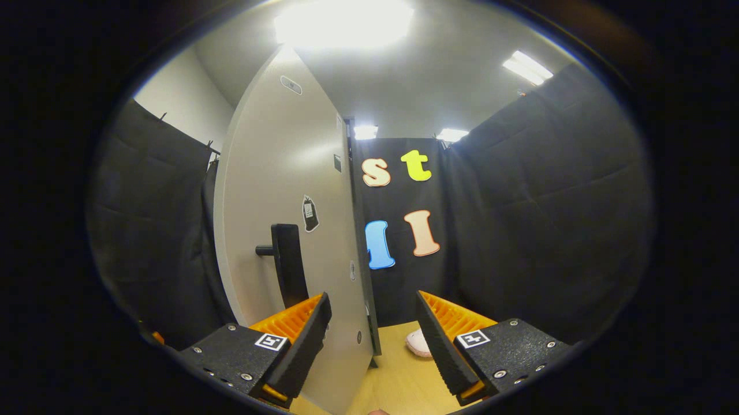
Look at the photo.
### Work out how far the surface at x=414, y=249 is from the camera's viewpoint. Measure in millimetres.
1024 mm

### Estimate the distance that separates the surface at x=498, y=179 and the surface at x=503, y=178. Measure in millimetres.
31 mm

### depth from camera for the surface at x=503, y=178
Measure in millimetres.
822 mm

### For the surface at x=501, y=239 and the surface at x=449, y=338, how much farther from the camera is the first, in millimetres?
725 mm

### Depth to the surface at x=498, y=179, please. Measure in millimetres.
849 mm

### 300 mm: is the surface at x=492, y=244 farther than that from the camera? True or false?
True

